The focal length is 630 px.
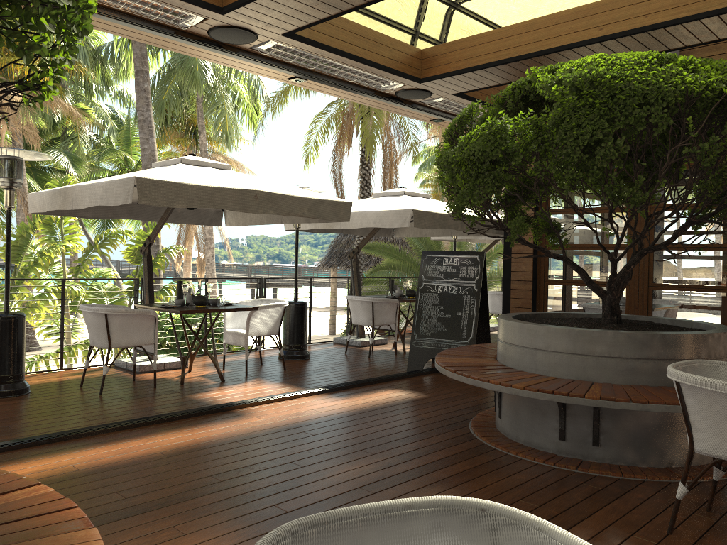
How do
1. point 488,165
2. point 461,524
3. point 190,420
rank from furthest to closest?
point 190,420
point 488,165
point 461,524

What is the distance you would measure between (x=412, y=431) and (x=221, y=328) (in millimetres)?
9143

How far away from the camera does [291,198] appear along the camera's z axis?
601 cm

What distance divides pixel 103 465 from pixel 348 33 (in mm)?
3783

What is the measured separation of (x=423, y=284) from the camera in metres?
7.36

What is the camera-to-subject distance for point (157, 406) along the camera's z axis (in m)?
5.26

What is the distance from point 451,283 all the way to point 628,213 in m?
2.27

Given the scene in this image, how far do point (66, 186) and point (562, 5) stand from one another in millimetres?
5138

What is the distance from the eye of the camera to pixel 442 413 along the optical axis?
5.24 meters

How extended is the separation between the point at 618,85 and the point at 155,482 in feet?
11.1

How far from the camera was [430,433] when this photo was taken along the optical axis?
4.62 metres

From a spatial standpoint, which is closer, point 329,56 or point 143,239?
point 329,56

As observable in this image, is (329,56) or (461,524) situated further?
(329,56)

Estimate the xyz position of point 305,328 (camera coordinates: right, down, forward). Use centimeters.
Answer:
(-73, 85, 794)

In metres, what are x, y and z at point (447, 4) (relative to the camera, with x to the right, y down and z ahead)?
(0.82, -2.51, 6.16)

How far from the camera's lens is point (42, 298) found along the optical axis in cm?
1022

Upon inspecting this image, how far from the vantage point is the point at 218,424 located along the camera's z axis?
4.75 meters

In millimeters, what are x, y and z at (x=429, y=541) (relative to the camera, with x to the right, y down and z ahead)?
(130, 549, 1231)

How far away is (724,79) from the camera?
3433mm

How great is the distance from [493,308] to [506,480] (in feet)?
23.8

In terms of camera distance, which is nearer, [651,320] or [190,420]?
[190,420]

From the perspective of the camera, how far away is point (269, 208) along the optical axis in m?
5.82

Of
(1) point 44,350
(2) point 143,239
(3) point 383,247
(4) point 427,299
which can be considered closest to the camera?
(4) point 427,299
